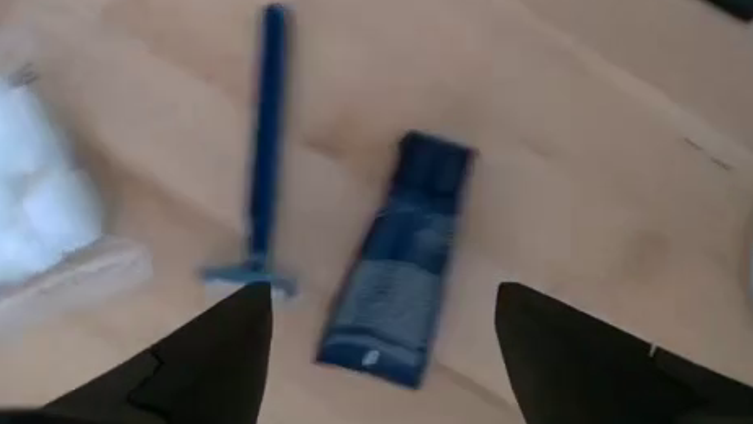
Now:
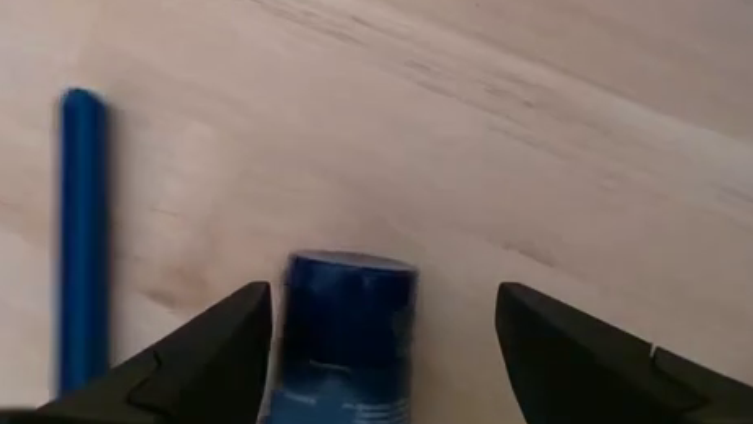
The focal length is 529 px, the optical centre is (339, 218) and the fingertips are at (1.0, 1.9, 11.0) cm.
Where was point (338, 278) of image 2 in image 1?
[430, 147]
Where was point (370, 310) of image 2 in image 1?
[447, 167]
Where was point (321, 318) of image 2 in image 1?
[418, 168]
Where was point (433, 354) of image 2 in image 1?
[469, 199]
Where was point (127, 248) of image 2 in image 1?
[296, 114]
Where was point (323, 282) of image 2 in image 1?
[421, 149]
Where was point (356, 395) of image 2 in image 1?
[434, 211]
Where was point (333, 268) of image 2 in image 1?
[428, 141]
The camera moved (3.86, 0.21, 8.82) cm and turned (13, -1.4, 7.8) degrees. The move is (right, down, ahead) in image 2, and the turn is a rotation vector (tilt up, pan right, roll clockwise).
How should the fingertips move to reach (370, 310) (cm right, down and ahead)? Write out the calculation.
Same point in image 1: (447, 167)
Lens distortion: small
Without the rotation = (447, 167) rotated by (-13, 1.4, -7.8) degrees = (461, 272)
Shift in x = 461 - 370 = 91 px
Pixels from centre = 461 - 339 = 122 px
Depth = (focal length * move right - pixels from centre * move ahead) / shift = (529 * 3.86 - 122 * 8.82) / 91 = (2041.94 - 1076.04) / 91 = 965.9 / 91 = 10.6 cm
Right of the camera = (x - centre x) * depth / focal length = (370 - 339) * 10.6 / 529 = 0.6 cm
Down from the camera = (y - centre y) * depth / focal length = (310 - 218) * 10.6 / 529 = 1.8 cm
Offset = (right, down, depth) - fingertips = (0.6, 1.8, 10.6) - (1.0, 1.9, 11.0) = (-0.4, -0.1, -0.4) cm
Between the fingers? yes
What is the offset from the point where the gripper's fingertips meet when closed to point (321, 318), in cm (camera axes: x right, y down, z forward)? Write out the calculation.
Same point in image 1: (418, 168)
Lens distortion: small
Without the rotation = (418, 168) rotated by (-13, 1.4, -7.8) degrees = (432, 277)
Shift in x = 432 - 321 = 111 px
Pixels from centre = 432 - 339 = 93 px
Depth = (focal length * move right - pixels from centre * move ahead) / shift = (529 * 3.86 - 93 * 8.82) / 111 = (2041.94 - 820.26) / 111 = 1221.68 / 111 = 11.0 cm
Right of the camera = (x - centre x) * depth / focal length = (321 - 339) * 11.0 / 529 = -0.4 cm
Down from the camera = (y - centre y) * depth / focal length = (318 - 218) * 11.0 / 529 = 2.1 cm
Offset = (right, down, depth) - fingertips = (-0.4, 2.1, 11.0) - (1.0, 1.9, 11.0) = (-1.4, 0.2, 0.0) cm
Between the fingers? yes
